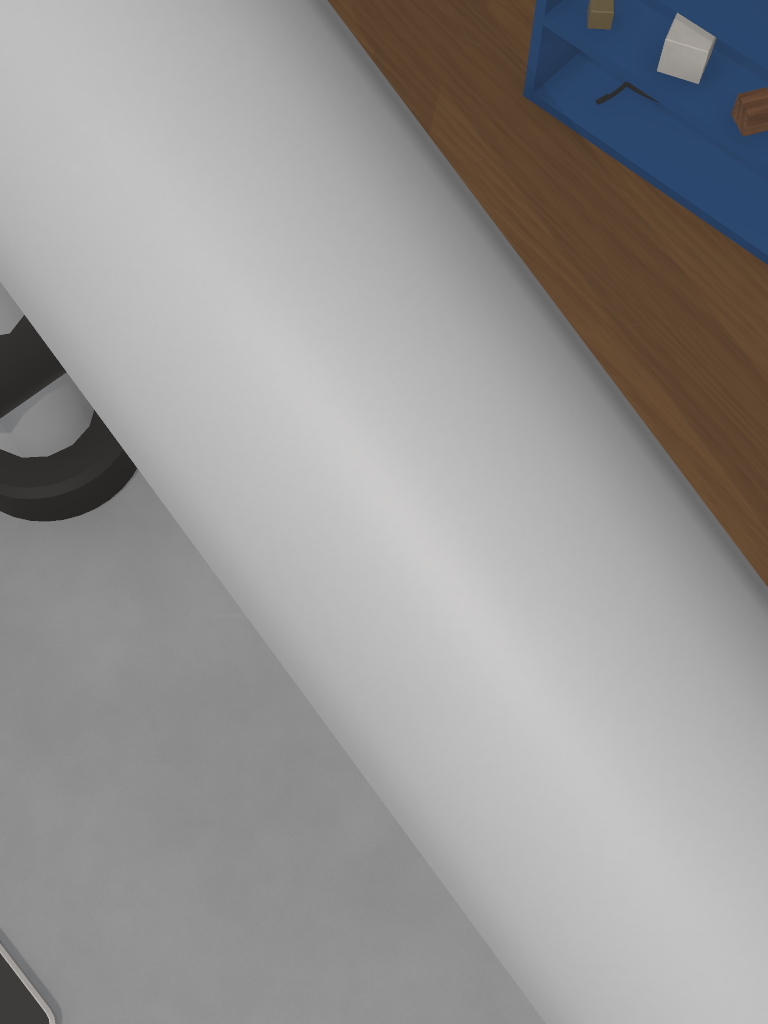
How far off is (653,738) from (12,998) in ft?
1.510

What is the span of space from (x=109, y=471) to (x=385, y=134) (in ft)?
1.533

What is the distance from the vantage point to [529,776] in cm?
13.3

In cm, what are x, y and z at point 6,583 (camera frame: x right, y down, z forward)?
(-18.3, 3.5, 59.6)

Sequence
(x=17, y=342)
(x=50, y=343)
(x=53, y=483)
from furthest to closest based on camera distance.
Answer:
(x=53, y=483), (x=17, y=342), (x=50, y=343)

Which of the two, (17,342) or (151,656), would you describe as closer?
(17,342)

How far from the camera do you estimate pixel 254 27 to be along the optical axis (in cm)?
13.8

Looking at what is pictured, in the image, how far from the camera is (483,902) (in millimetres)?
144

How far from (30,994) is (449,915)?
7.05 inches

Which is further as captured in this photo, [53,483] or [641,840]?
[53,483]

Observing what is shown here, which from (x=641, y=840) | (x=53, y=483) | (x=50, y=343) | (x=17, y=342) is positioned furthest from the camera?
(x=53, y=483)

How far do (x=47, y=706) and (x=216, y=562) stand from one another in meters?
0.451

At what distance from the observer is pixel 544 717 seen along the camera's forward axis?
132mm

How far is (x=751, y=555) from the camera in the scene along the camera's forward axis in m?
1.451

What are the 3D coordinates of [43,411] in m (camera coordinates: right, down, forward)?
(-0.153, -0.045, 0.552)

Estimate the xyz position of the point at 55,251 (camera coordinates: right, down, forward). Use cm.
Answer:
(-3.7, -3.0, 14.0)

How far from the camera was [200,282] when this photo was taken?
0.439ft

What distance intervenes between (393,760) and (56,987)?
0.441 metres

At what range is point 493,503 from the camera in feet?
0.434

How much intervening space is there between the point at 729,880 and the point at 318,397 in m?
0.067

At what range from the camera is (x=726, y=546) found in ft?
0.488

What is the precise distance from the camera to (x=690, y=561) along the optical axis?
0.139 metres
